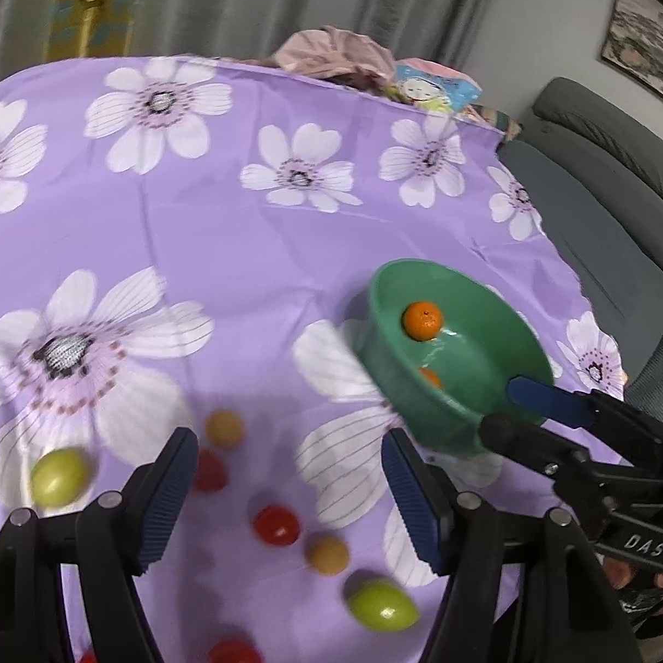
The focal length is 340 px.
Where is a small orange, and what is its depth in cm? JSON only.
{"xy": [421, 320], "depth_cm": 33.1}
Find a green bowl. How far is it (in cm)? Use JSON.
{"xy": [484, 344], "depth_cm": 34.6}
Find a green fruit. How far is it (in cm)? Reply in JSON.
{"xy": [379, 606], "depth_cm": 14.6}
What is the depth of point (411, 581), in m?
0.17
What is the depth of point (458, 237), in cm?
66.8
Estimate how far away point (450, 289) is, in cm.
34.5
